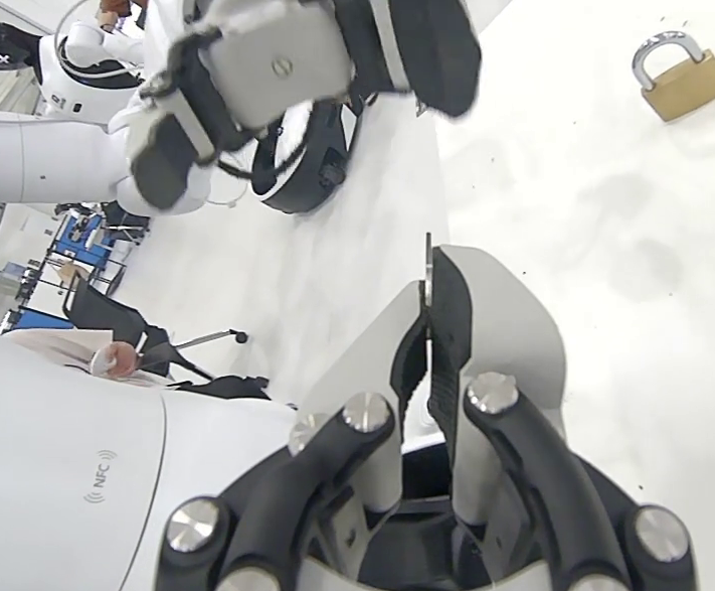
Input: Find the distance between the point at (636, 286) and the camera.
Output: 0.278 m.
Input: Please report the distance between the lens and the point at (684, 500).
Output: 0.219 m.
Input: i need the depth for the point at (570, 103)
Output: 0.380 m.
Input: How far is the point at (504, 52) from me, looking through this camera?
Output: 0.490 m.
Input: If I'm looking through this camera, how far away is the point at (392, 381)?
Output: 0.096 m.
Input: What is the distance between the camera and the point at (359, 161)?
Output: 2.416 m.
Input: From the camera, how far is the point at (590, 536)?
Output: 0.064 m.
